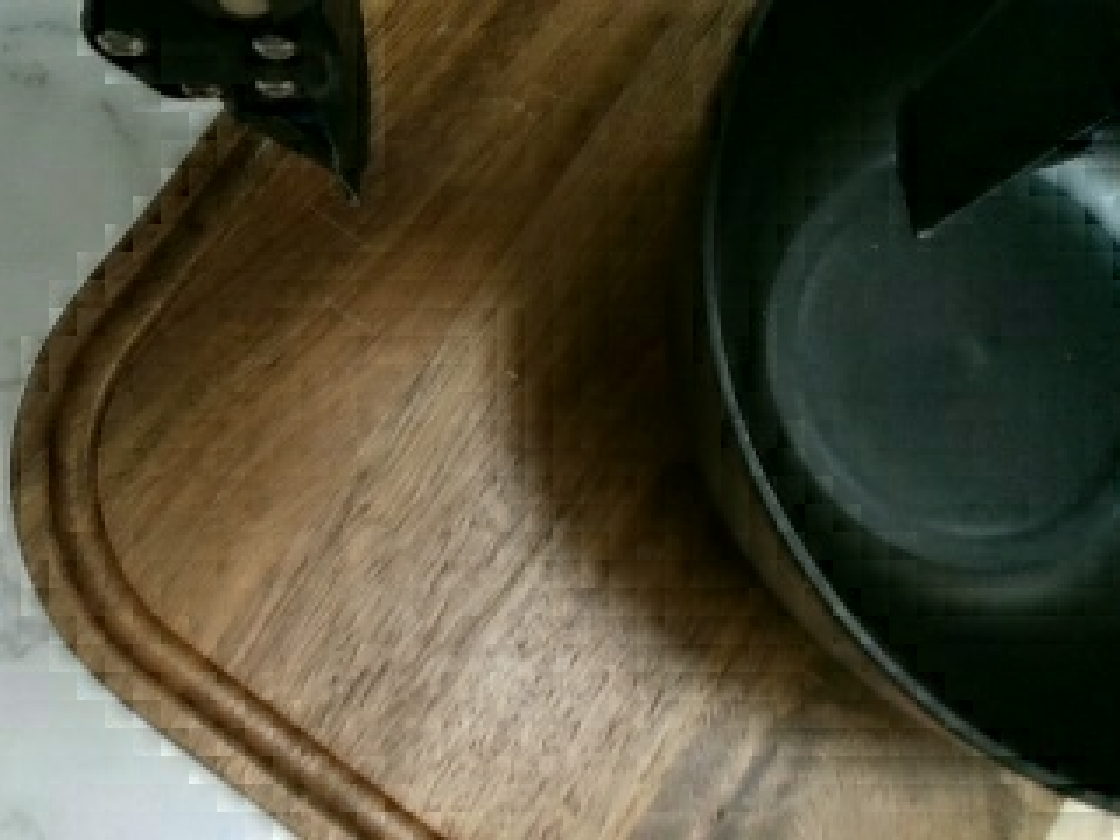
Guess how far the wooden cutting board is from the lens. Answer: 218 millimetres or so.
